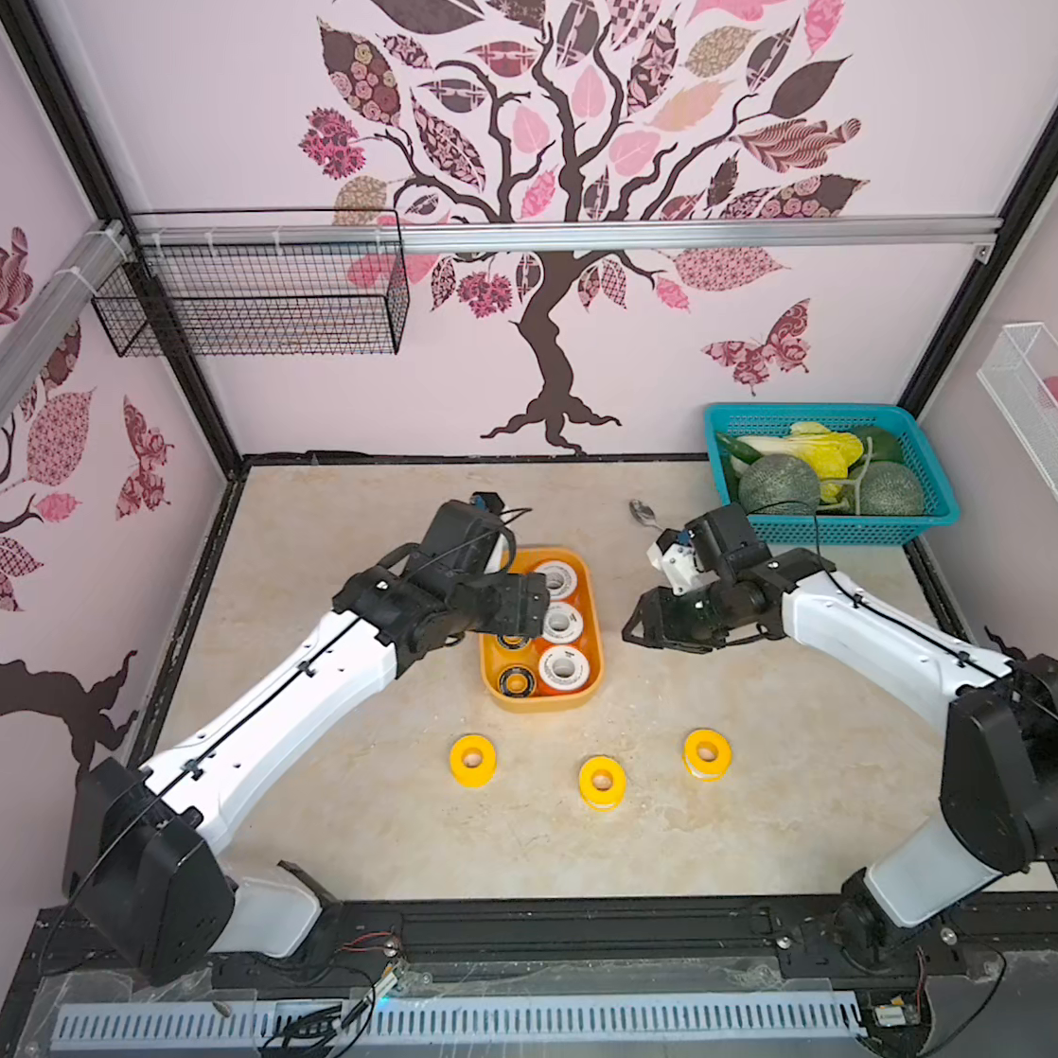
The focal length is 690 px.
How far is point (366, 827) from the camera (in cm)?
84.1
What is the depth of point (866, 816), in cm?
84.3
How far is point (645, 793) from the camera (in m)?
0.862
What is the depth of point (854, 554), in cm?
109.4
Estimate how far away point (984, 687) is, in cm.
47.4
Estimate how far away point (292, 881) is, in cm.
64.8
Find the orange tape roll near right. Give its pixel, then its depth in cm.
(561, 668), 92.9 cm
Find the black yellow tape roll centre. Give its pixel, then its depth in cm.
(520, 680), 94.4 cm
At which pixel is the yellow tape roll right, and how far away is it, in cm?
(707, 752), 88.8 cm
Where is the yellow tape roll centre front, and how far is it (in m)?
(610, 798), 0.848 m
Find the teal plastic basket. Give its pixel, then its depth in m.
(940, 508), 1.044 m
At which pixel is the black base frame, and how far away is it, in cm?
(1014, 969), 73.5 cm
